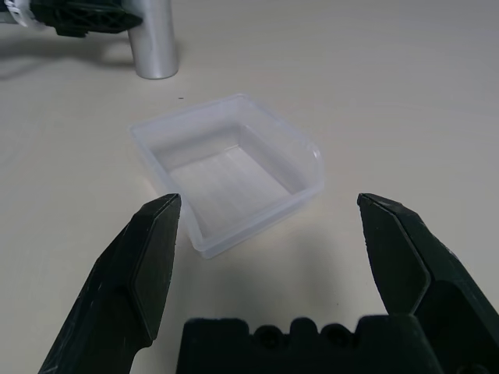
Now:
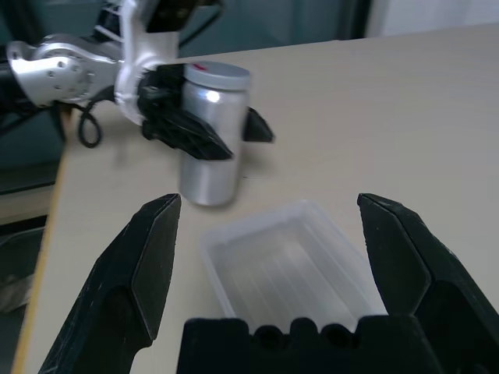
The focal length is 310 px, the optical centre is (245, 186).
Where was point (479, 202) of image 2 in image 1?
[412, 93]
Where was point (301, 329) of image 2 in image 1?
on the gripper
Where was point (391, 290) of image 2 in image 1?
on the gripper
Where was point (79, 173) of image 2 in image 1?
out of view
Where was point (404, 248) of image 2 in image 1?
on the gripper
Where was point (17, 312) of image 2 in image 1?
out of view
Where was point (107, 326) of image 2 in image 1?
on the gripper
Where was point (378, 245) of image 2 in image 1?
on the gripper
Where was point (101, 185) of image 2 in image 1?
[29, 95]
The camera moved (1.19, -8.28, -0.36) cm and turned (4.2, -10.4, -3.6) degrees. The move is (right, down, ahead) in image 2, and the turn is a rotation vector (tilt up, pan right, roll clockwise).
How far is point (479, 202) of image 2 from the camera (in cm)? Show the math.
In image 1: (412, 93)
Lens distortion: small
Without the rotation = (412, 93) rotated by (-4.2, 10.4, 3.6) degrees = (495, 121)
Parallax in y = 121 - 202 = -81 px
Pixels from centre = 121 - 186 = -65 px
Depth = (focal length · move down - pixels from centre · move ahead) / parallax = (310 · (-8.28) - (-65) · (-0.36)) / (-81) = (-2566.8 - 23.4) / (-81) = -2590.2 / (-81) = 32.0 cm
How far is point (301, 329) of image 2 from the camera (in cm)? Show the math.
In image 1: it moves with the camera, so can't triangulate
Estimated depth ≈ 6.2 cm
